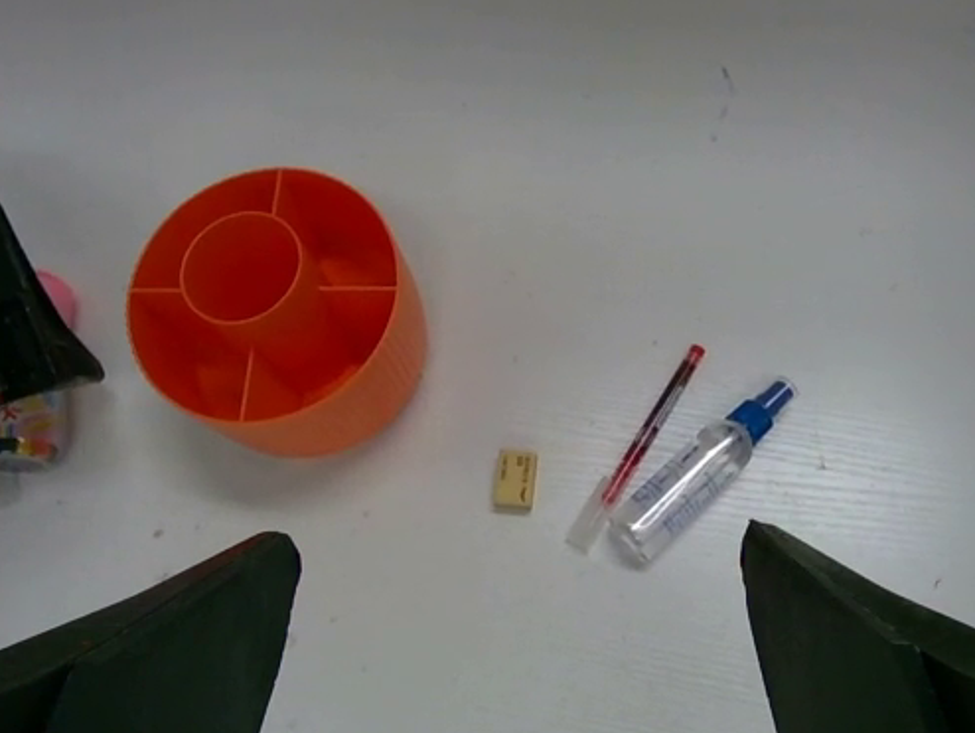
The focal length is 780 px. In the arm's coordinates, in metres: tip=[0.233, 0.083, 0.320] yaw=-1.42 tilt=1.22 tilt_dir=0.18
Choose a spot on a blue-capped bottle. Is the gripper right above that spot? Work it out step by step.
Blue-capped bottle: pixel (666, 506)
Where the gripper would land: (579, 660)
Gap right in the image: about 0.049 m
Gap up in the image: about 0.078 m
Image right, in the arm's axes = (cos(yaw), sin(yaw)) = (cos(-1.42), sin(-1.42)) = (0.150, -0.989)
Image up, in the arm's axes = (-sin(yaw), cos(yaw)) = (0.989, 0.150)
Move = gap right * image right + gap up * image up = 0.049 * (0.150, -0.989) + 0.078 * (0.989, 0.150) = (0.084, -0.037) m
New position = tip + move = (0.233, 0.083) + (0.084, -0.037) = (0.317, 0.046) m
Length of the move = sqrt(0.084^2 + (-0.037)^2) = 0.092 m
Lined up (within 0.02 m)? 0.092 >= 0.02, so no
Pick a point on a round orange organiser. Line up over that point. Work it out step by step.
Round orange organiser: pixel (275, 309)
Where the gripper would land: (579, 660)
Gap right in the image: about -0.137 m
Gap up in the image: about 0.155 m
Image right, in the arm's axes = (cos(yaw), sin(yaw)) = (cos(-1.42), sin(-1.42)) = (0.150, -0.989)
Image up, in the arm's axes = (-sin(yaw), cos(yaw)) = (0.989, 0.150)
Move = gap right * image right + gap up * image up = -0.137 * (0.150, -0.989) + 0.155 * (0.989, 0.150) = (0.133, 0.159) m
New position = tip + move = (0.233, 0.083) + (0.133, 0.159) = (0.366, 0.242) m
Length of the move = sqrt(0.133^2 + 0.159^2) = 0.207 m
Already lined up (within 0.02 m)? 0.207 >= 0.02, so no
